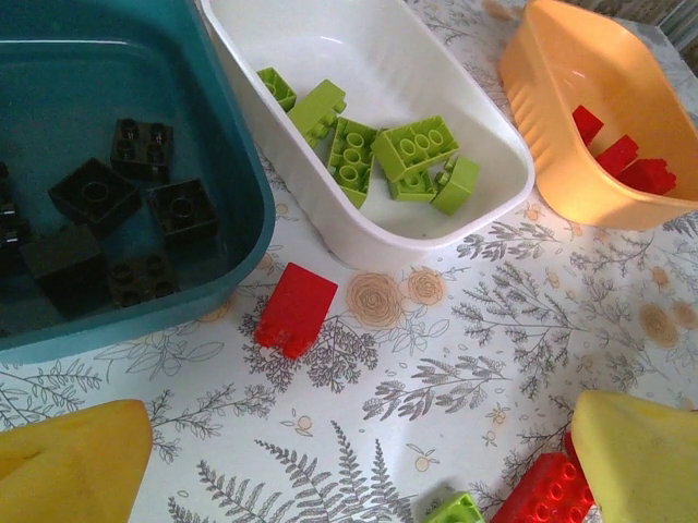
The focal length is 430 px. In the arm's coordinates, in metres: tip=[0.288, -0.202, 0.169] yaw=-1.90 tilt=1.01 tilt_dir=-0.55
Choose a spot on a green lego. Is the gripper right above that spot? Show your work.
Green lego: pixel (406, 149)
Going straight down, the gripper lands at: (261, 468)
Gap right in the picture ≈ 0.077 m
Gap up in the picture ≈ 0.207 m
Picture right, in the arm's axes = (cos(yaw), sin(yaw)) = (cos(-1.90), sin(-1.90)) = (-0.323, -0.946)
Picture up, in the arm's axes = (-sin(yaw), cos(yaw)) = (0.946, -0.323)
Move = gap right × picture right + gap up × picture up = 0.077 × (-0.323, -0.946) + 0.207 × (0.946, -0.323) = (0.171, -0.140) m
New position = tip + move = (0.288, -0.202) + (0.171, -0.140) = (0.459, -0.342) m
Distance to move = √(0.171² + (-0.140)²) = 0.221 m
Lined up (within 0.02 m)? 0.221 ≥ 0.02, so no
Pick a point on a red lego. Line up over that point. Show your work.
Red lego: pixel (297, 309)
Going straight down, the gripper lands at: (261, 468)
Gap right in the picture ≈ 0.007 m
Gap up in the picture ≈ 0.075 m
Picture right, in the arm's axes = (cos(yaw), sin(yaw)) = (cos(-1.90), sin(-1.90)) = (-0.323, -0.946)
Picture up, in the arm's axes = (-sin(yaw), cos(yaw)) = (0.946, -0.323)
Move = gap right × picture right + gap up × picture up = 0.007 × (-0.323, -0.946) + 0.075 × (0.946, -0.323) = (0.069, -0.031) m
New position = tip + move = (0.288, -0.202) + (0.069, -0.031) = (0.357, -0.233) m
Distance to move = √(0.069² + (-0.031)²) = 0.076 m
Lined up before moving (within 0.02 m)? 0.076 ≥ 0.02, so no
